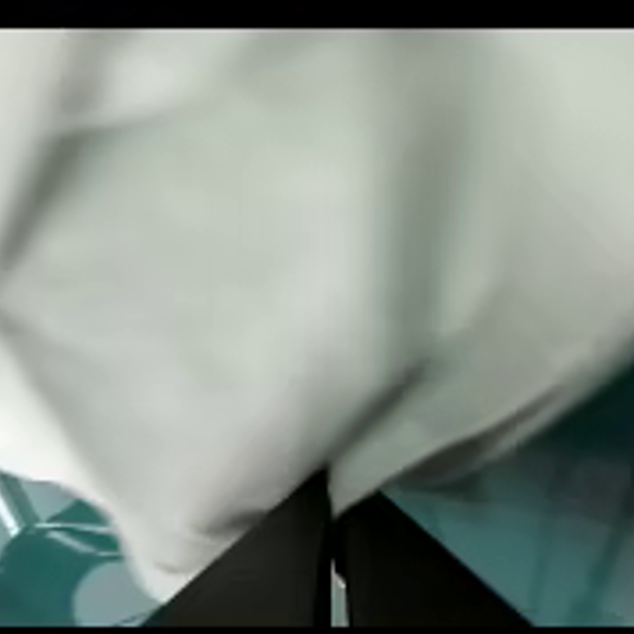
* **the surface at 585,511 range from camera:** 6 in
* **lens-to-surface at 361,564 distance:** 5 in
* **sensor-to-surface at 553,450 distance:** 6 in
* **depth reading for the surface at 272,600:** 4 in
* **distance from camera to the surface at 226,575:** 5 in
